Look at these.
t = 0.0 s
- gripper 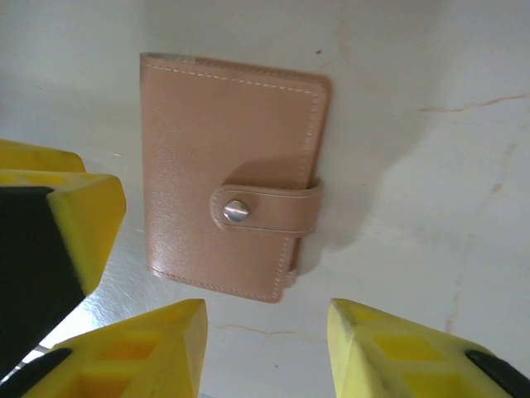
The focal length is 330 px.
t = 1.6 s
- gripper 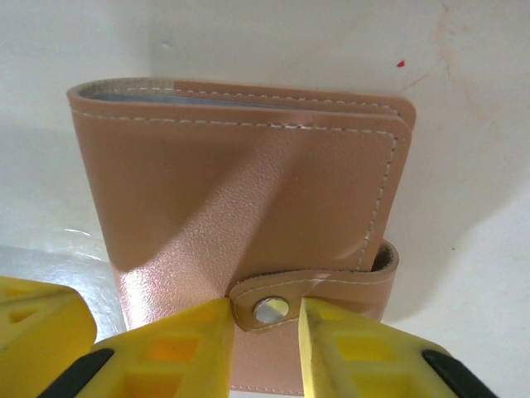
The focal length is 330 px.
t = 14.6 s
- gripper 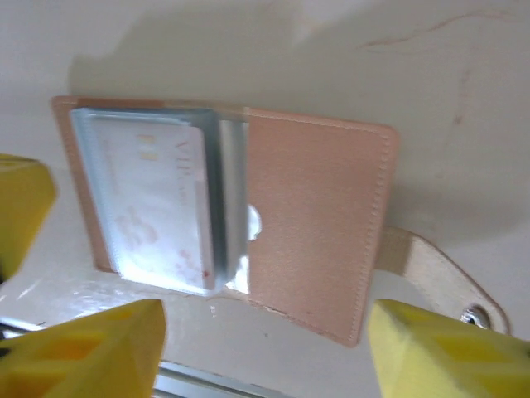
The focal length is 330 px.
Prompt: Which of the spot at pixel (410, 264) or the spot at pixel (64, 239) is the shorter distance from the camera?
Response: The spot at pixel (410, 264), I think.

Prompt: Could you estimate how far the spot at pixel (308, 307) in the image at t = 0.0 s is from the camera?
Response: 0.175 m, roughly.

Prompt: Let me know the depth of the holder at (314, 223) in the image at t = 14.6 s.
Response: 0.137 m from the camera.

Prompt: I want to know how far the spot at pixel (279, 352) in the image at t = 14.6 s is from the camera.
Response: Roughly 0.203 m from the viewpoint.

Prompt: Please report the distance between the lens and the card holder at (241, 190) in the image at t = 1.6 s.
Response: 0.072 m.

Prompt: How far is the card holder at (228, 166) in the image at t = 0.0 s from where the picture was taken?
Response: Somewhere near 0.130 m.

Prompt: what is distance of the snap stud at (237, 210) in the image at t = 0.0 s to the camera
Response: Its depth is about 0.132 m.

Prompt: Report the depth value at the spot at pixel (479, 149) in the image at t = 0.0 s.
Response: Around 0.125 m.

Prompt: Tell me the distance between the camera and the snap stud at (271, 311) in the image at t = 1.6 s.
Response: About 0.088 m from the camera.

